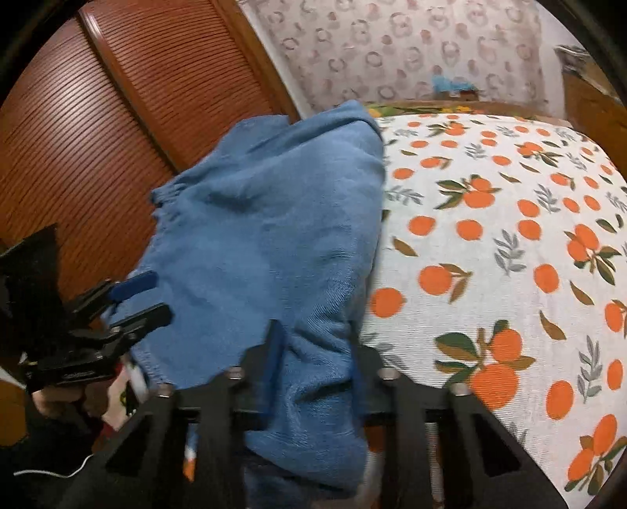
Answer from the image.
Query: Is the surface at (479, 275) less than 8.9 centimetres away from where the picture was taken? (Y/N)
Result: N.
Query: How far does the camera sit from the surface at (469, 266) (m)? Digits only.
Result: 0.130
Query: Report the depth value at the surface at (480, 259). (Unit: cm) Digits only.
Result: 12.9
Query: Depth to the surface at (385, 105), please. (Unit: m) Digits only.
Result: 1.082
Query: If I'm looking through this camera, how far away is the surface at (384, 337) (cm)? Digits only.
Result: 12.6
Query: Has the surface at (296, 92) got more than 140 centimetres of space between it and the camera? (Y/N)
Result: Y.
